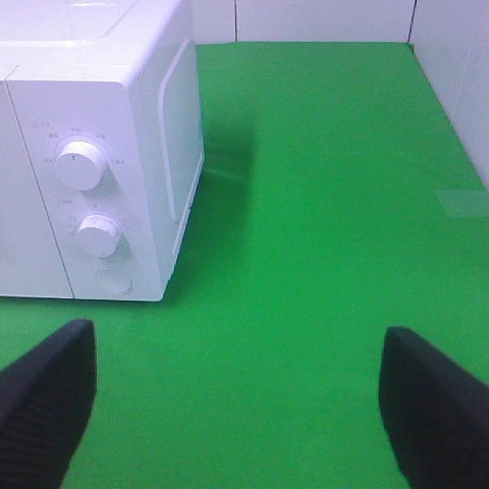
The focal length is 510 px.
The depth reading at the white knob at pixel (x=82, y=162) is 40.1 cm.
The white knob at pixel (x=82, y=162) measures 3.7 cm across.
